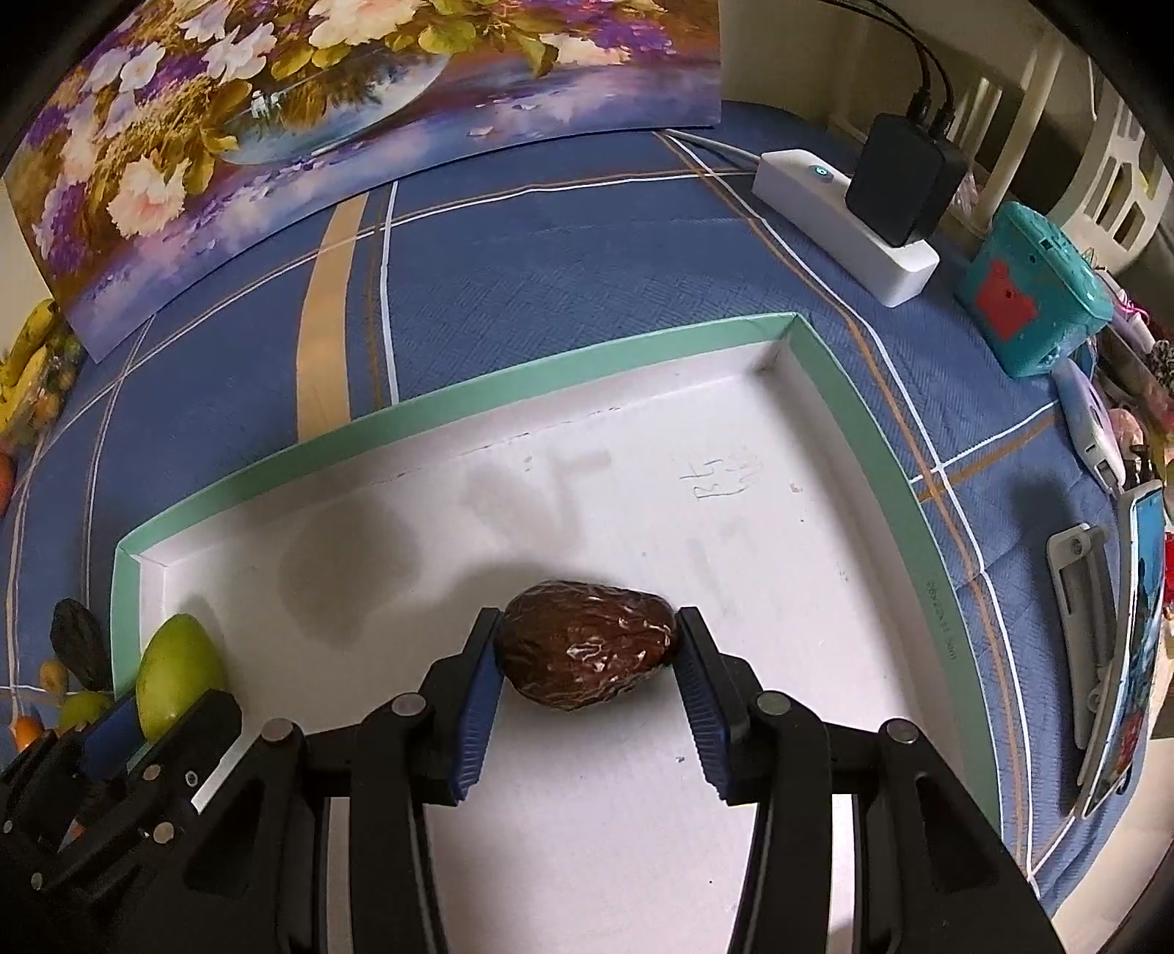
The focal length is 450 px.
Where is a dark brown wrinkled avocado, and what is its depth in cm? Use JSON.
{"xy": [585, 654], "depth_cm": 9.7}
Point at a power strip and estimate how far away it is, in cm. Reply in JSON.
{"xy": [844, 224], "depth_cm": 17.5}
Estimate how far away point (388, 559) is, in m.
0.139
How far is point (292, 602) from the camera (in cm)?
13.4
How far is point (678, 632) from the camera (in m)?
0.107
